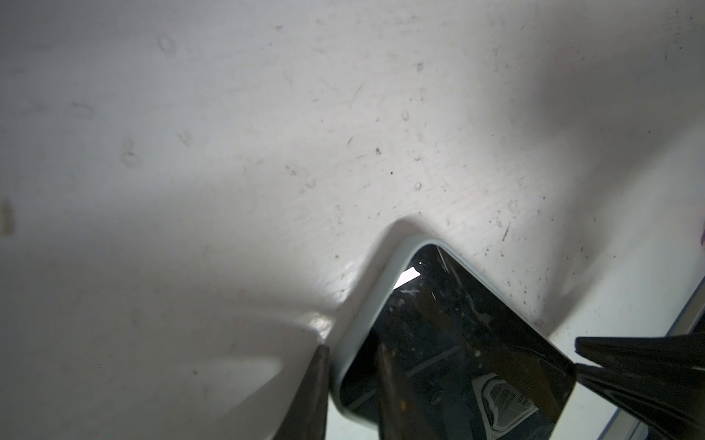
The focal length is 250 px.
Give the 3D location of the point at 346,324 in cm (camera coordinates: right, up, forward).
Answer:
(-0.2, -4.2, 10.1)

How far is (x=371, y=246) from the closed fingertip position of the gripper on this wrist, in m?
0.04

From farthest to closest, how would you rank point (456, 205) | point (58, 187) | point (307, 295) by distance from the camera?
point (456, 205) > point (307, 295) > point (58, 187)

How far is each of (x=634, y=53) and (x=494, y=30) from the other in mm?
157

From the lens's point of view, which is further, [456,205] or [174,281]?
[456,205]

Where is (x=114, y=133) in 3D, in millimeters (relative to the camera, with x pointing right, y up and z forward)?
(-63, 20, 66)

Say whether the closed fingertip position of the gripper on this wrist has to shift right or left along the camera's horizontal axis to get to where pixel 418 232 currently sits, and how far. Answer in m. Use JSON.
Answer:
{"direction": "right", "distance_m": 0.030}

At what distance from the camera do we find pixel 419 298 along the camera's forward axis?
10.2 cm

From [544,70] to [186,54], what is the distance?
0.562 ft

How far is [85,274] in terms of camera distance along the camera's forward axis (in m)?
0.07

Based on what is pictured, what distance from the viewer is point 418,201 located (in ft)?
0.35

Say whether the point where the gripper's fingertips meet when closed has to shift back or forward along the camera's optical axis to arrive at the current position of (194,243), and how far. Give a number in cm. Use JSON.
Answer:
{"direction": "back", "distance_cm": 1.9}

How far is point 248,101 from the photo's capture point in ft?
0.26

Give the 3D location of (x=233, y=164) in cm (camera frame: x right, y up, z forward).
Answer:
(-3.7, 1.5, 7.8)

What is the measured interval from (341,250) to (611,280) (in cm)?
23.0

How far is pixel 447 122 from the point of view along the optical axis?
0.11m

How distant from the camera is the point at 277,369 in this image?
91mm

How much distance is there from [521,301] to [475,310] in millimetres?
53

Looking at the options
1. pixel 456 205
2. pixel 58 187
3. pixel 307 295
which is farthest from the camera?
pixel 456 205

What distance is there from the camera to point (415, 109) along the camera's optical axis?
0.10 meters

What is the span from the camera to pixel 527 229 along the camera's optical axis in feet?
0.46

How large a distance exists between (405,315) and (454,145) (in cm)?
7.4

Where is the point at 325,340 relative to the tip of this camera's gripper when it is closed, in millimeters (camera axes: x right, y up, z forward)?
(-9, 5, 4)

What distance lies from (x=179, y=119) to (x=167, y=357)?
0.07 meters

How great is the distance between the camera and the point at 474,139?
0.387ft

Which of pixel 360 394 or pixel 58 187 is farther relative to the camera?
pixel 360 394
